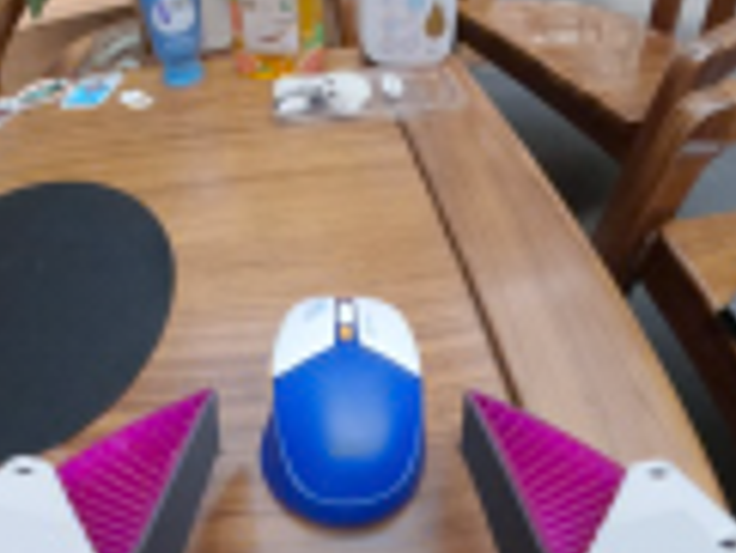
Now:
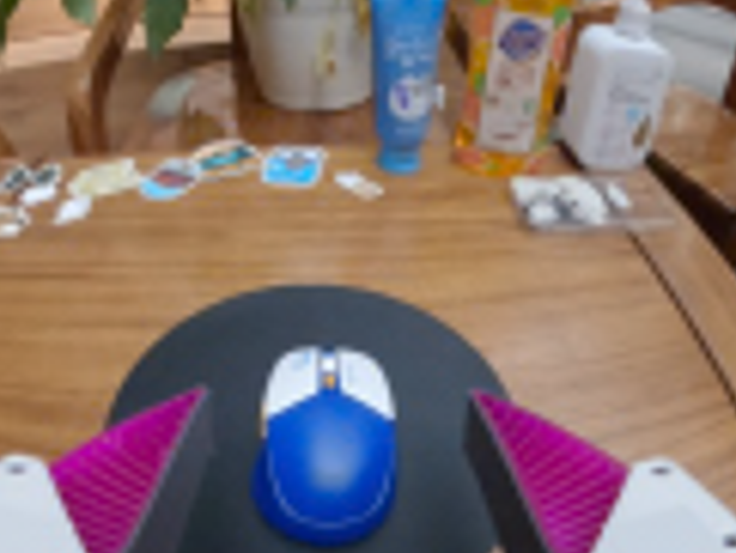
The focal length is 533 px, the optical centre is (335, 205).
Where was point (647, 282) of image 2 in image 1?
[401, 165]
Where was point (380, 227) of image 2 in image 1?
[135, 132]
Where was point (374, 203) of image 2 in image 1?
[141, 113]
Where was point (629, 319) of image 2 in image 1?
[353, 201]
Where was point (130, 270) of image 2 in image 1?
out of view
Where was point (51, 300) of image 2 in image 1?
out of view
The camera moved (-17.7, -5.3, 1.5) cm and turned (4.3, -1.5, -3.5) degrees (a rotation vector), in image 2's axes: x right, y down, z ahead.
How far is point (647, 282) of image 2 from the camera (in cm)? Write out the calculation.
Match in image 1: (401, 165)
Lens distortion: too large to triangulate
Estimated depth ≈ 33.8 cm
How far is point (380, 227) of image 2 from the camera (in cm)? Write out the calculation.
Match in image 1: (135, 132)
Lens distortion: too large to triangulate
Estimated depth ≈ 39.0 cm
